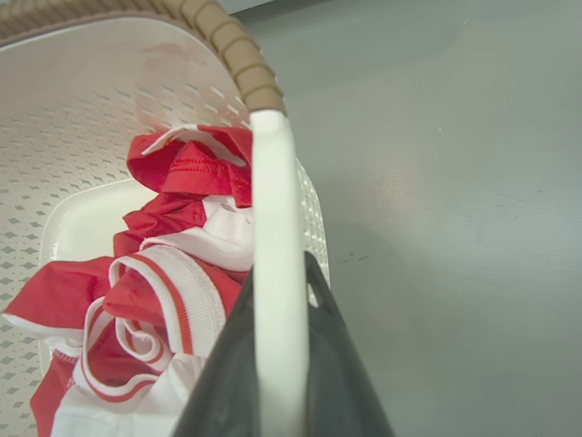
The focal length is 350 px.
Pixel [70, 161] has a depth from the camera of 24.8 cm.
The depth at pixel [15, 134] is 21.4 cm.
The extra depth of pixel [55, 153] over pixel [94, 391] is 8.1 cm.
The camera is separated from pixel [80, 171] by 25.7 cm.
Between pixel [163, 161] and pixel [14, 233], the one more in the foreground is pixel [163, 161].
Measured in 3D, the distance from pixel [55, 153] to pixel [70, 161] is 1.1 cm.
